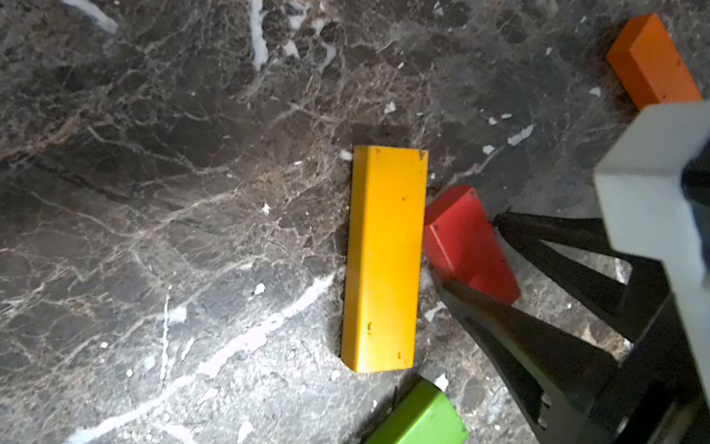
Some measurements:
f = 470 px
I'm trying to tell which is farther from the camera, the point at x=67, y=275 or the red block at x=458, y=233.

Of the two, the point at x=67, y=275 and the red block at x=458, y=233, the farther is the red block at x=458, y=233.

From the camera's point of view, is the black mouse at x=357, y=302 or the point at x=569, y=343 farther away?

I'd need a view that shows the black mouse, and this one doesn't.

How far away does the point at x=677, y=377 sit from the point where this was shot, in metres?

In camera coordinates, the point at x=677, y=377 has a depth of 0.163m.

